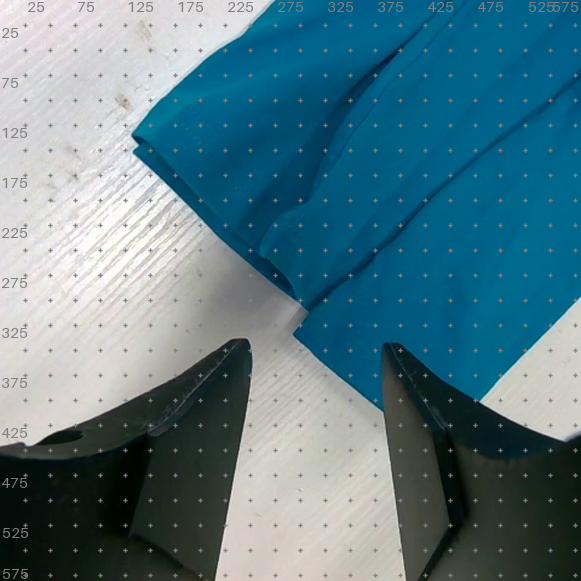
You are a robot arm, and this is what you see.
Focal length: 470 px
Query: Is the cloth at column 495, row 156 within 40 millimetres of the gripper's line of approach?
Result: no
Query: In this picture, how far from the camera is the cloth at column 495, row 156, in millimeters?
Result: 227 millimetres.
